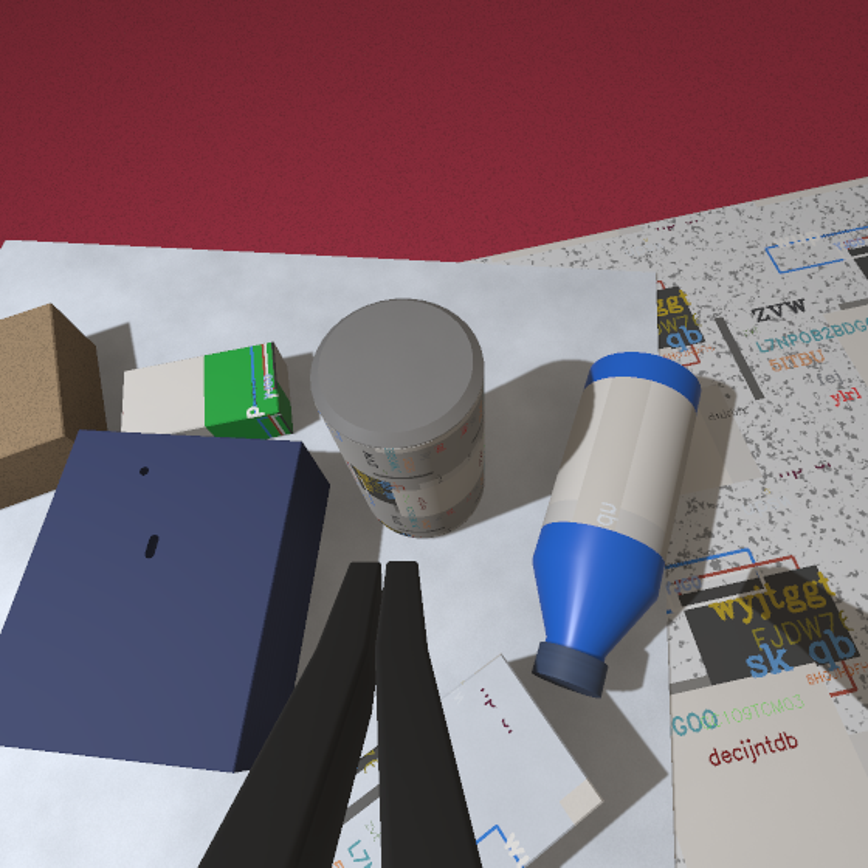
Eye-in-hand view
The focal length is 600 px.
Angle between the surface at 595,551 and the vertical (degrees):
81 degrees
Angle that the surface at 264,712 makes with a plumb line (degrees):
0 degrees
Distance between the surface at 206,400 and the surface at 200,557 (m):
0.104m
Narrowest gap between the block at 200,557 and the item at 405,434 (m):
0.020m
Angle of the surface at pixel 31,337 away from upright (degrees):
90 degrees
